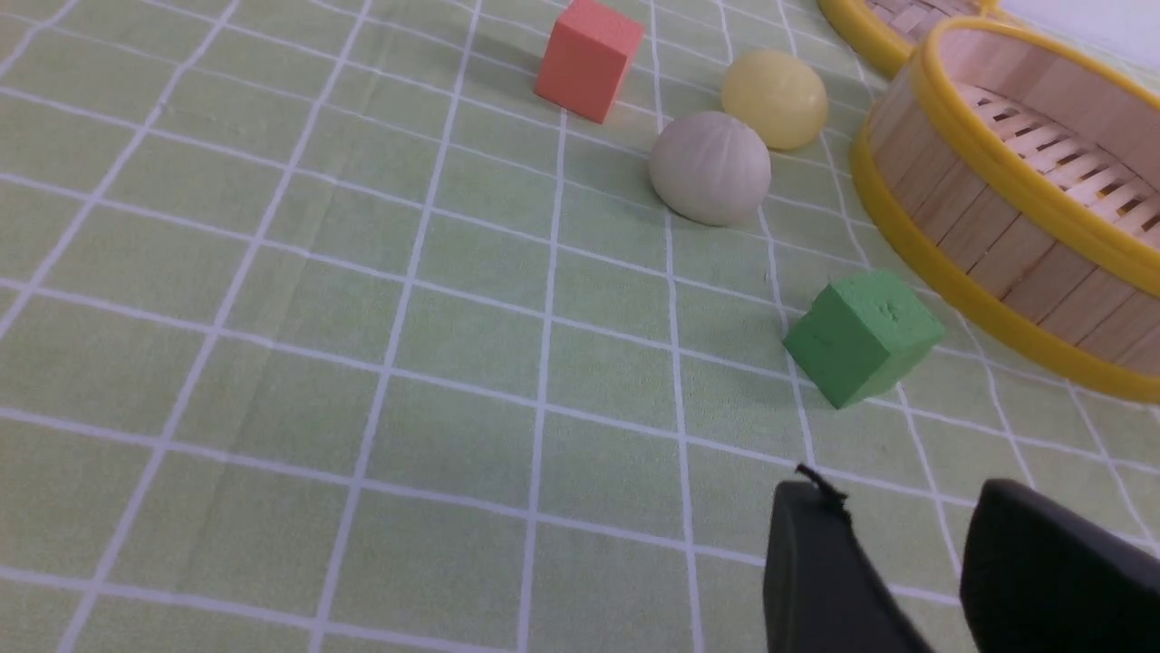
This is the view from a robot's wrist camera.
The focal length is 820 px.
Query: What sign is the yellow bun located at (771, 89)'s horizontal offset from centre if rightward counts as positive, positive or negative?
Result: positive
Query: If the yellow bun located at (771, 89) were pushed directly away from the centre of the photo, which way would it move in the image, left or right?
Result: right
